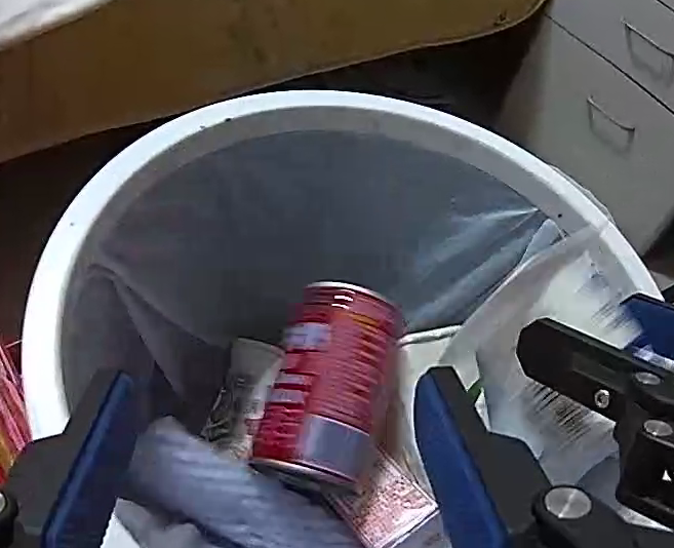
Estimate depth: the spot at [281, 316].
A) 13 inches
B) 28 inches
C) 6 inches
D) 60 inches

A)

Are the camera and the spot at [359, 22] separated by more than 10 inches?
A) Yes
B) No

A)

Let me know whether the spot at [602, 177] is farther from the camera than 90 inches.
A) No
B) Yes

A)

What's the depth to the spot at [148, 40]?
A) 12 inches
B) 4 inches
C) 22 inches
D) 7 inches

C)

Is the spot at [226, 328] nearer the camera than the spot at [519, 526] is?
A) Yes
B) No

B)

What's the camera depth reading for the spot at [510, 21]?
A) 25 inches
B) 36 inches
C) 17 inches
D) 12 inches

B)

